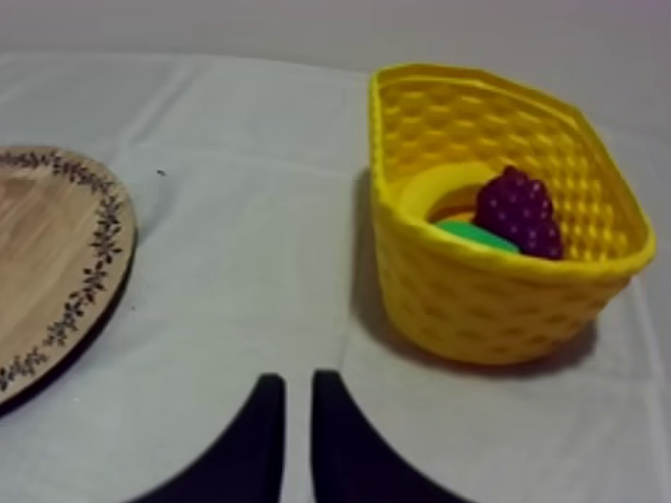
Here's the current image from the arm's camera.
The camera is 269mm above the table.
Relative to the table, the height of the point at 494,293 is 77mm.
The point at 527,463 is 0mm above the table.
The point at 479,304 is 66mm above the table.
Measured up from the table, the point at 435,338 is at 23mm.
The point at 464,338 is 33mm above the table.
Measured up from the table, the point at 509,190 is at 54mm.
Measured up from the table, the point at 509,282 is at 88mm.
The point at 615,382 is 0mm above the table.
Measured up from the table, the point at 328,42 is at 32mm.
